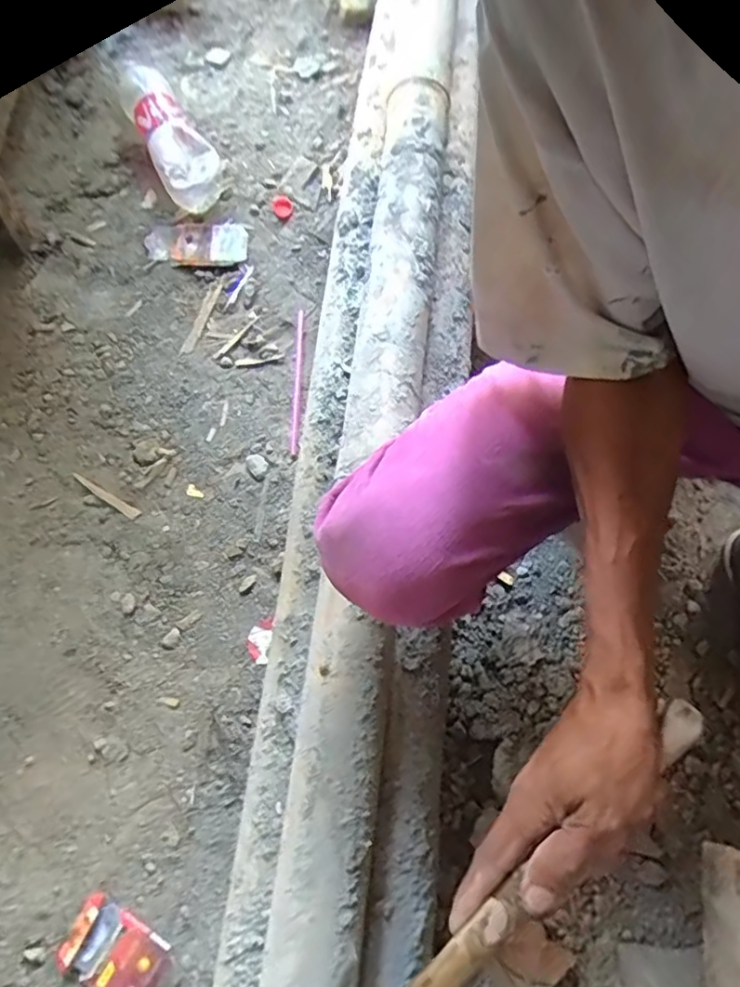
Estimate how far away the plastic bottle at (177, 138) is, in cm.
95.1
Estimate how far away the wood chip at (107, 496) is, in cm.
80.8
